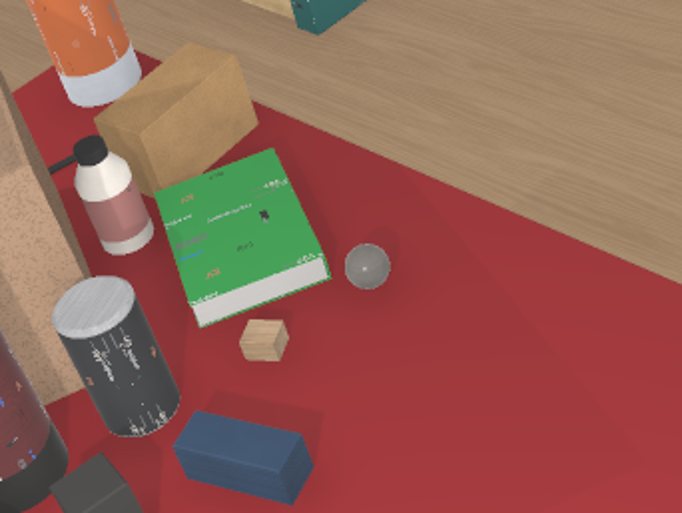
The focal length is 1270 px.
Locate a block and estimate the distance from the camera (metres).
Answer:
(244, 456), 0.905 metres

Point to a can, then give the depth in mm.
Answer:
(116, 356), 939 mm

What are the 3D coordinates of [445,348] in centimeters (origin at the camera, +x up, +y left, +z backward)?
(-7.1, -8.0, -99.9)

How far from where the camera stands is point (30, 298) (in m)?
0.99

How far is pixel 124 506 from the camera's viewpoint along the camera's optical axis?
88.4 centimetres

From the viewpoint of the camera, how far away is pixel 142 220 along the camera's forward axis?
1.18 meters

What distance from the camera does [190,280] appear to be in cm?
108.7

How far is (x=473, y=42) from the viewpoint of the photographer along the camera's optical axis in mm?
2489

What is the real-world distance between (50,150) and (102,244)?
209 millimetres

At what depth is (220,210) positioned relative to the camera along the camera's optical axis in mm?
1152

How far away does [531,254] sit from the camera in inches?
41.60

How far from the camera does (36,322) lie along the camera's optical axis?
39.44 inches

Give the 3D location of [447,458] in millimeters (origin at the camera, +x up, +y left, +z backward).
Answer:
(-144, -76, -917)
